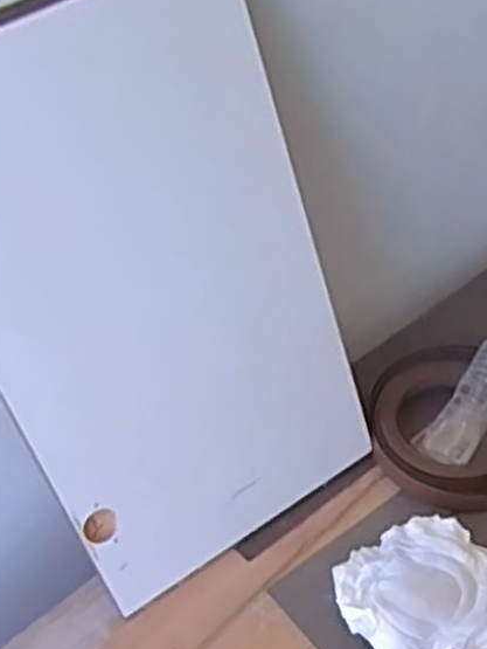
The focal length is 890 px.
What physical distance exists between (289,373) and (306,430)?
7.2 cm

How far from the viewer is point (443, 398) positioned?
41.03 inches

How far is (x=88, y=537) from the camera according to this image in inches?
33.34

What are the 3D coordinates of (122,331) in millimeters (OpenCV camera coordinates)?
(-110, 9, 821)

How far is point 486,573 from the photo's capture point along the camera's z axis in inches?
34.24

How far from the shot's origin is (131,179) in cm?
79.4

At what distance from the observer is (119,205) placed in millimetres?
793

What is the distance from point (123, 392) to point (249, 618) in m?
0.267

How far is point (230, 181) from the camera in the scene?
837mm

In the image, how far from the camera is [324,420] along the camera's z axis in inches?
37.66

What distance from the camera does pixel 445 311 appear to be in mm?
1200

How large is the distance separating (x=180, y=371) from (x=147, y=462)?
9.6 cm

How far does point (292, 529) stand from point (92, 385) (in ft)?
0.939

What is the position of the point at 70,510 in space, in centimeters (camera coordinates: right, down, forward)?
(-16.4, 17.6, 83.1)

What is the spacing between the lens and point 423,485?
981mm

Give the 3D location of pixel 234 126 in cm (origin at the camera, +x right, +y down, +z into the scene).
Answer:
(-0.8, -16.9, 82.5)
